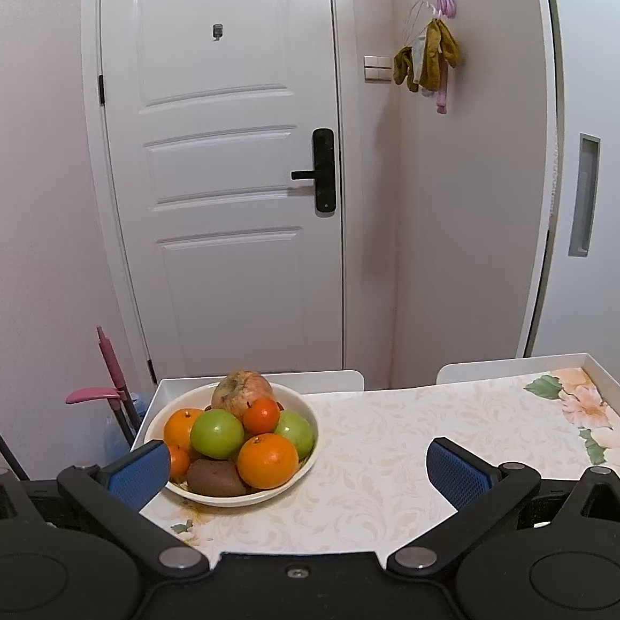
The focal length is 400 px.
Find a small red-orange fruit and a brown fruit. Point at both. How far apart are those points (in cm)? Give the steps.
Small red-orange fruit: pixel (262, 416), depth: about 38.3 cm
Brown fruit: pixel (215, 477), depth: about 36.2 cm
Gap in the image plane: about 7.1 cm
Depth gap = 38.3 - 36.2 = 2.1 cm
Distance = sqrt(gap in the image plane^2 + depth gap^2) = sqrt(7.1^2 + 2.1^2) = 7.4 cm
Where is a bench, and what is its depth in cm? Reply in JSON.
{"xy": [412, 464], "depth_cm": 41.9}
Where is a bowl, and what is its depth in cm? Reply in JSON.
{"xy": [244, 497], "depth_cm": 34.9}
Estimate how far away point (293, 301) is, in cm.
139.8
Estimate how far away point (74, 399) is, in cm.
61.7
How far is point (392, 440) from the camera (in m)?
0.454
